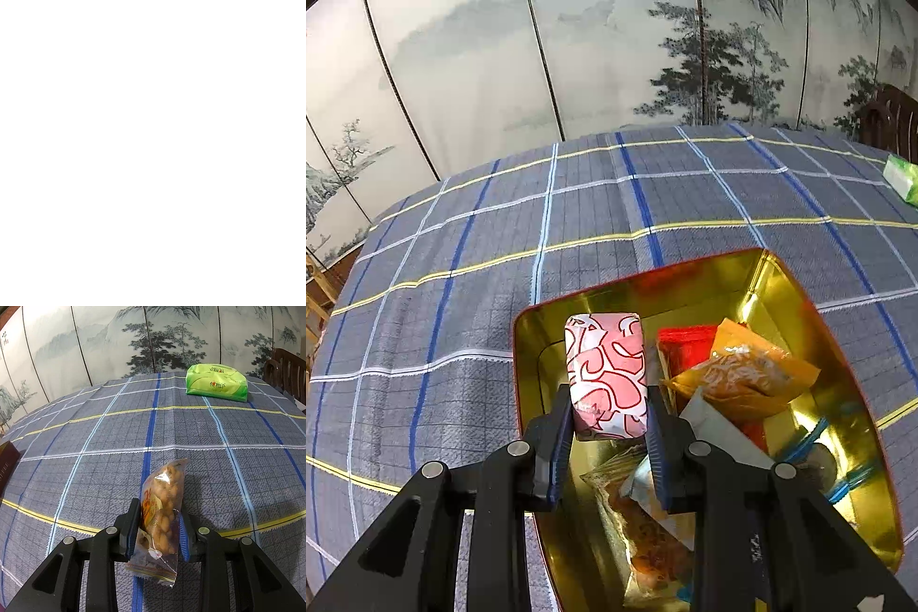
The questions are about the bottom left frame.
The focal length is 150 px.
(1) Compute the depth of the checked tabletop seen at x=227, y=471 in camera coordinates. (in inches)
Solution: The depth is 5.7 inches.
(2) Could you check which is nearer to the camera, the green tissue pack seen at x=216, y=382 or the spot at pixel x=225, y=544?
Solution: The spot at pixel x=225, y=544 is in front.
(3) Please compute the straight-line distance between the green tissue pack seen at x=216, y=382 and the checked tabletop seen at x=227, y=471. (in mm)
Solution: They're about 199 millimeters apart.
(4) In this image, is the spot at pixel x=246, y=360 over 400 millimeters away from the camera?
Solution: yep
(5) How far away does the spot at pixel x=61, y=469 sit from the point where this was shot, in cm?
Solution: The spot at pixel x=61, y=469 sits about 18.7 centimeters away.
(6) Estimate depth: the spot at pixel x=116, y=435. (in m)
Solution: Estimated at 0.220 meters.
